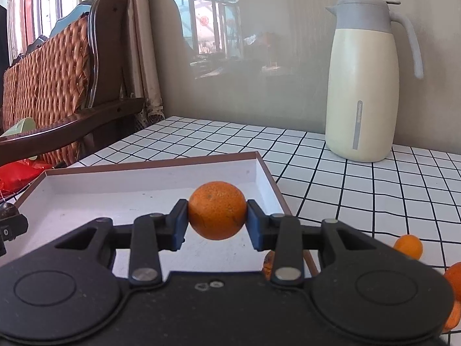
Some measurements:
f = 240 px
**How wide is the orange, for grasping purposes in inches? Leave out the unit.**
1.2

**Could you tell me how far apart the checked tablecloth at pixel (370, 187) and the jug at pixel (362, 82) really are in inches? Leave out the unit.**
6.1

